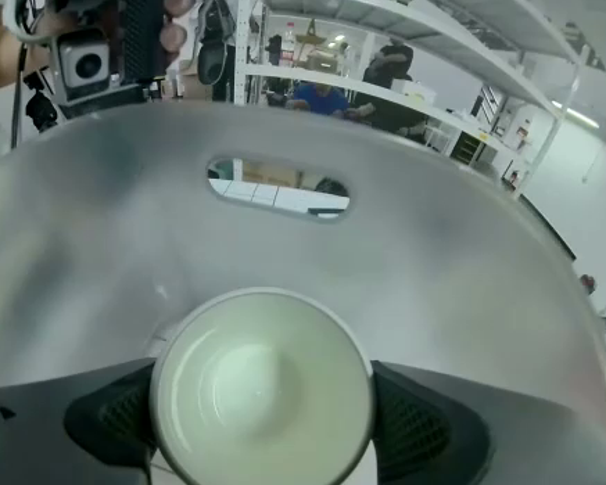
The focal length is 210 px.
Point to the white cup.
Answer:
(262, 399)

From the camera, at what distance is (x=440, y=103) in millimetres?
1025

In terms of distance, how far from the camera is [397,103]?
98.3 centimetres

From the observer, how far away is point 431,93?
995mm

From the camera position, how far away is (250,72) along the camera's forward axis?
87.1 cm

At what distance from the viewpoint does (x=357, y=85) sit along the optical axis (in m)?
0.93

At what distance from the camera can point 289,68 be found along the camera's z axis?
87.8cm

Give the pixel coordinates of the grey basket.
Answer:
(461, 276)
